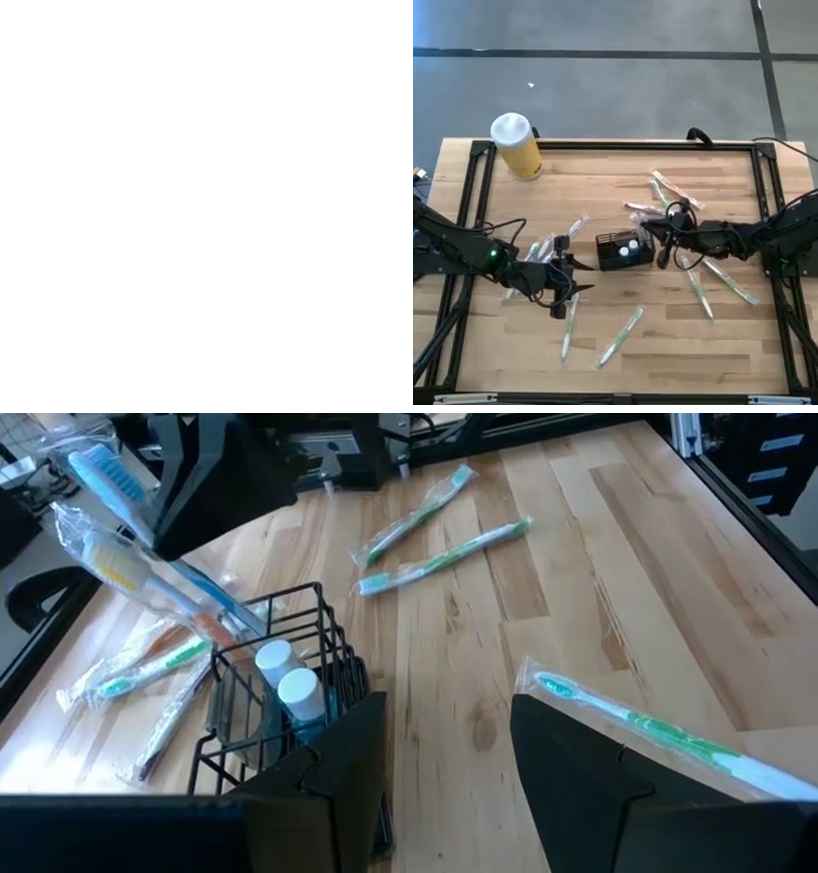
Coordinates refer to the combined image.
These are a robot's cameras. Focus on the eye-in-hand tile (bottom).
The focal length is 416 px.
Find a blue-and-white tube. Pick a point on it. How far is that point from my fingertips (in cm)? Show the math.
Where the fingertips would meet: pixel (450, 719), depth ~ 11.0 cm
Blue-and-white tube: pixel (292, 693), depth ~ 21.9 cm
Forward = object depth - fingertip depth = 21.9 - 11.0 = 10.9 cm
Right of the fingertips ~ -7.3 cm
Down from the fingertips ~ 0.5 cm
Total distance = sqrt(forward**2 + right**2 + down**2) = sqrt(10.9**2 + (-7.3)**2 + 0.5**2) = 13.1 cm
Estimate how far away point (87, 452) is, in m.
0.186
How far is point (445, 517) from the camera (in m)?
0.473
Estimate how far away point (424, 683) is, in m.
0.331
